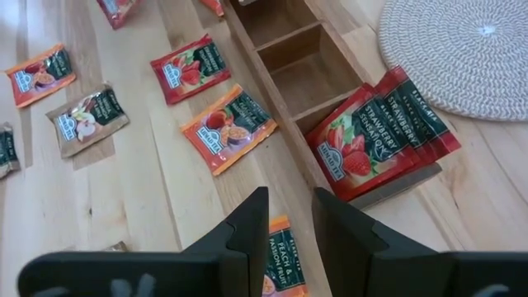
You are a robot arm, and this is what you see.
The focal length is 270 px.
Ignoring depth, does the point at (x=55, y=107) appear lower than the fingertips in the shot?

No.

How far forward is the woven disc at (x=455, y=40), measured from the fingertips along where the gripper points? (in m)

About 0.189m.

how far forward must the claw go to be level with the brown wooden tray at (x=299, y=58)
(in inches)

7.6in from the fingertips.

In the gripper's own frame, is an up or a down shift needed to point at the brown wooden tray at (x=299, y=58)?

Move up.

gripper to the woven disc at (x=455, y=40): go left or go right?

That's right.

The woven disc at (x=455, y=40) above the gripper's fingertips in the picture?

Yes.

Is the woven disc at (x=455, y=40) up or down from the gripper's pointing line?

Move the gripper up.

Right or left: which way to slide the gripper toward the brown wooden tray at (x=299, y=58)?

Going by the photo, right.

